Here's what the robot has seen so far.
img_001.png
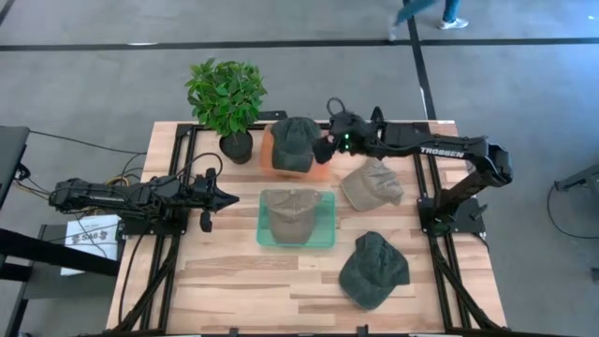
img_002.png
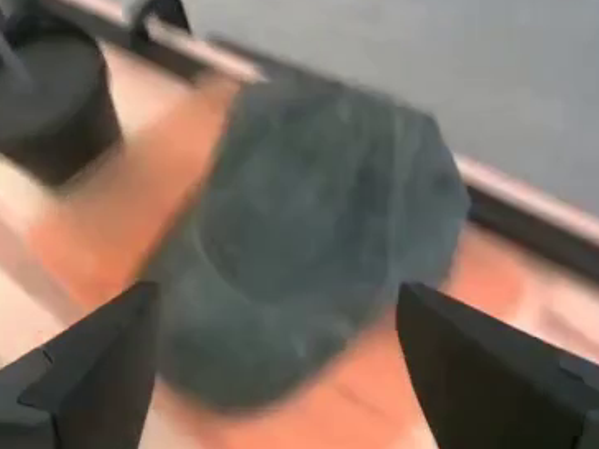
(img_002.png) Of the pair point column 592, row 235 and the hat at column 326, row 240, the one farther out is point column 592, row 235.
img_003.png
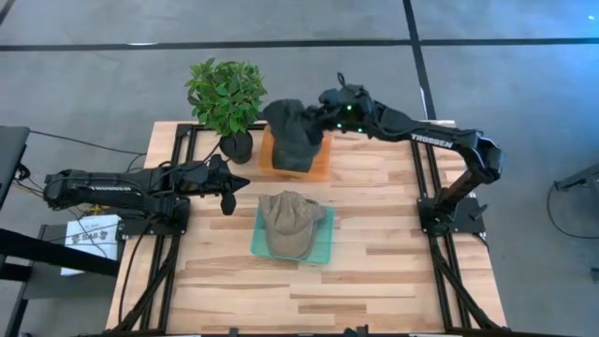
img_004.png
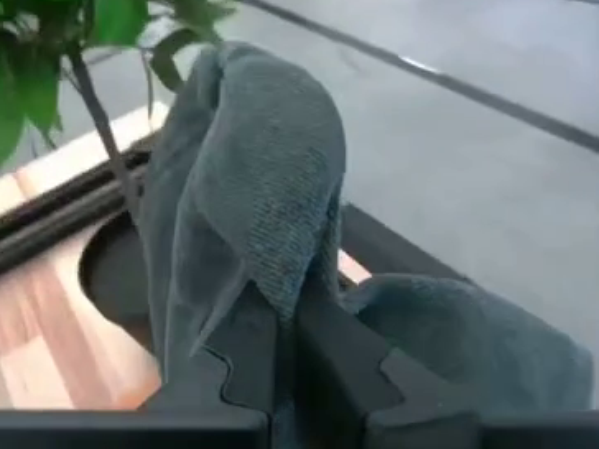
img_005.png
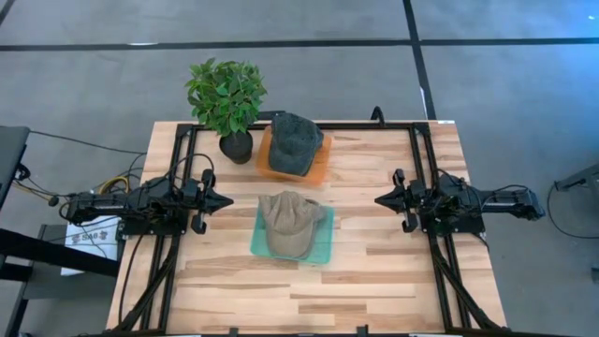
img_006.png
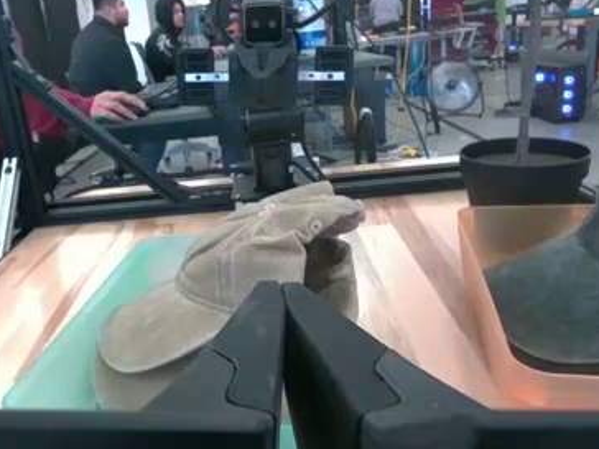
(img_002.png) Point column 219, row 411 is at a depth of 0.338 meters.
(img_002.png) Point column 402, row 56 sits 1.547 meters from the camera.
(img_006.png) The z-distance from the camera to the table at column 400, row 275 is 0.545 meters.
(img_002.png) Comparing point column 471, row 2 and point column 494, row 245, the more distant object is point column 471, row 2.
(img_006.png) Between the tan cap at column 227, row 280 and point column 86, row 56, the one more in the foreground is the tan cap at column 227, row 280.
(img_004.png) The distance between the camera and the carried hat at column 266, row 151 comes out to 0.104 meters.
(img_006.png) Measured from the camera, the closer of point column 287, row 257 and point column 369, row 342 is point column 369, row 342.
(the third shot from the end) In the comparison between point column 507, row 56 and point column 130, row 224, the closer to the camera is point column 130, row 224.
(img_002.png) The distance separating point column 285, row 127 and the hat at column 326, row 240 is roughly 0.067 meters.
